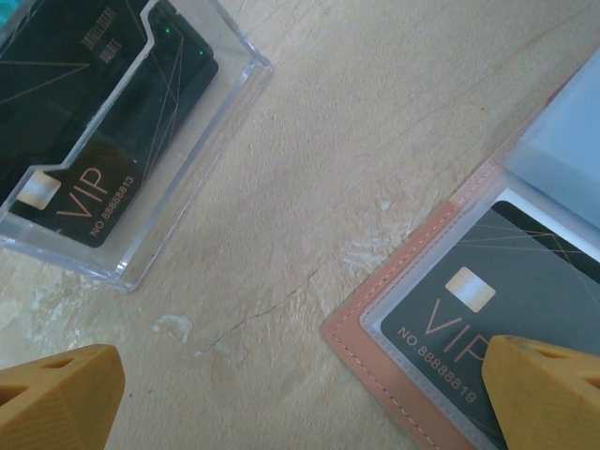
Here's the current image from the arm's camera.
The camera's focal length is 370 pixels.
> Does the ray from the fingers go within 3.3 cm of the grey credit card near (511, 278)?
Nope.
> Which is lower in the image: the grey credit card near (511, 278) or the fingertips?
The fingertips.
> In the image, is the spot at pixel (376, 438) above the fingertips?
Nope.
